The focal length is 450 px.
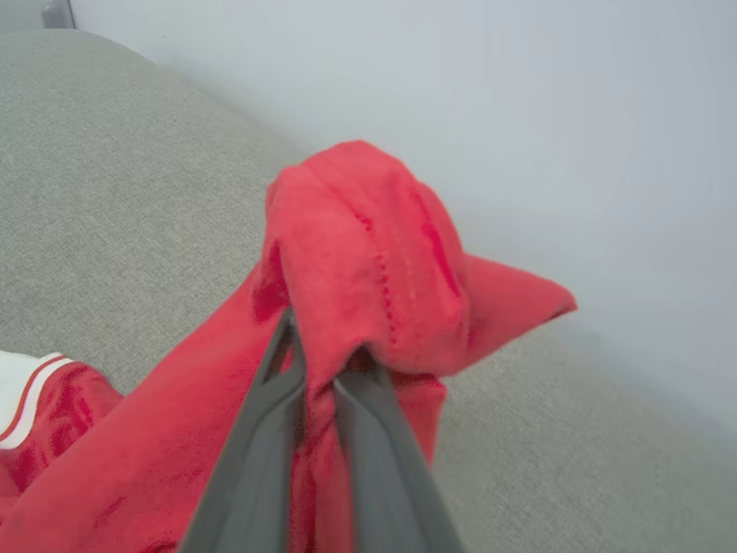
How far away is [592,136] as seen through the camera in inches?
16.30

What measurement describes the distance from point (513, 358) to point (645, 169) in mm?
210

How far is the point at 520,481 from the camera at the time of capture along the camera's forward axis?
0.271 metres

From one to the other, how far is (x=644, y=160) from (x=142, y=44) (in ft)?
2.616

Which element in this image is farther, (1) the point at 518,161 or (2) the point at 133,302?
(1) the point at 518,161

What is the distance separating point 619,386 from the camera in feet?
1.157

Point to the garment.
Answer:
(363, 261)

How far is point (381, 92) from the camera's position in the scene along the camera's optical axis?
0.518 m

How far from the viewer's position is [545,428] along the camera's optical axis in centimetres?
30.1

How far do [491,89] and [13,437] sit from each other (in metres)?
0.470

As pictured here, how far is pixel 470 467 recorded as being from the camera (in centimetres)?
26.8

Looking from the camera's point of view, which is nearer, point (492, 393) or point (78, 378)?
point (78, 378)

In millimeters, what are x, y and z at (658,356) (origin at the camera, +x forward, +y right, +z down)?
(475, 294, 82)

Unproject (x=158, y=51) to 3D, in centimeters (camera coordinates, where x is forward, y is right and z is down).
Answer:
(73.4, -36.5, -39.3)

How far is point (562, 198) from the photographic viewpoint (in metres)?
0.457

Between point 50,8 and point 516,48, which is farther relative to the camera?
point 50,8

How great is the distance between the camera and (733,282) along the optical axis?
0.404 meters

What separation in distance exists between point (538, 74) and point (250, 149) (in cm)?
27.6
